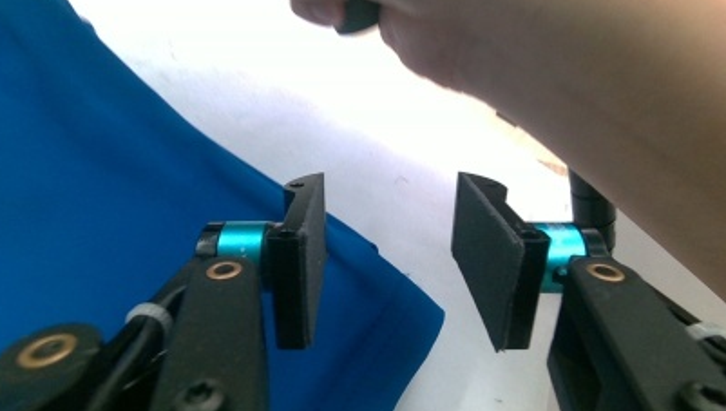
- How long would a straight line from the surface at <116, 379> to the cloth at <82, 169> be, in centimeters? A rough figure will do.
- 12 cm
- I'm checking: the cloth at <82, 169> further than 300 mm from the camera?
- no
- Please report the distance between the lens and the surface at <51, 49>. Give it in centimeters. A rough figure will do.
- 17 cm
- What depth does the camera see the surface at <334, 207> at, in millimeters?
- 181 mm
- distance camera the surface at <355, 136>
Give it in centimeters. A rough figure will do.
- 22 cm
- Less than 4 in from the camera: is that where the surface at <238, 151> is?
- no
